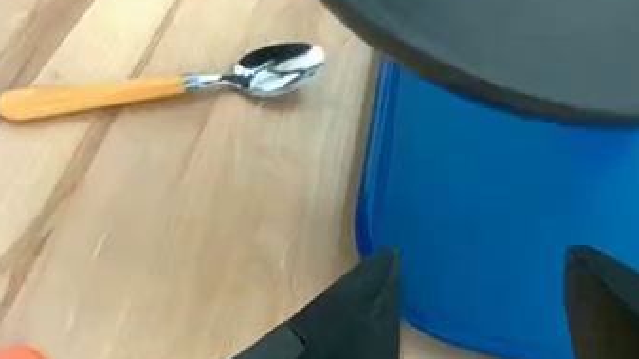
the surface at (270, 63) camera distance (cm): 42
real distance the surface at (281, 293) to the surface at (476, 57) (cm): 17
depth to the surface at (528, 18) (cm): 24
